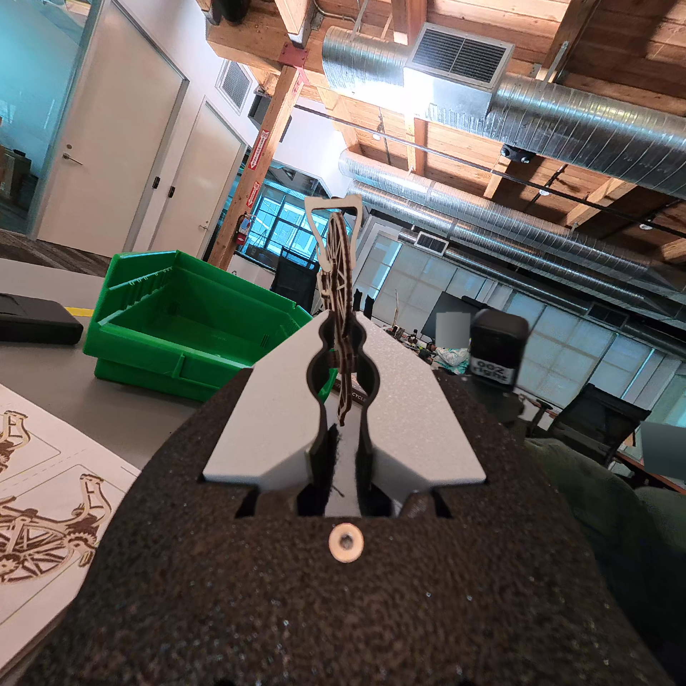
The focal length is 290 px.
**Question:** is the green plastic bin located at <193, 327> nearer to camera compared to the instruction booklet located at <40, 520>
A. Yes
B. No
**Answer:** B. No

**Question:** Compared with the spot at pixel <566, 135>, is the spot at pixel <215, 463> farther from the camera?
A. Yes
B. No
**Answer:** B. No

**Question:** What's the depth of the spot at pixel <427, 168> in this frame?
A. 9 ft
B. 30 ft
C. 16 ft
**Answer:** C. 16 ft

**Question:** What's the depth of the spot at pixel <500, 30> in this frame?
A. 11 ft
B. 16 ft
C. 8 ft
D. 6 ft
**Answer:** C. 8 ft

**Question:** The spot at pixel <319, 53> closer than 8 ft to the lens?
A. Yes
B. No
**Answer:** B. No

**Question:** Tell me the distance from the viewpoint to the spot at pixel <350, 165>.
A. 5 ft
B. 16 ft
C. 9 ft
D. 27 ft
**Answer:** B. 16 ft

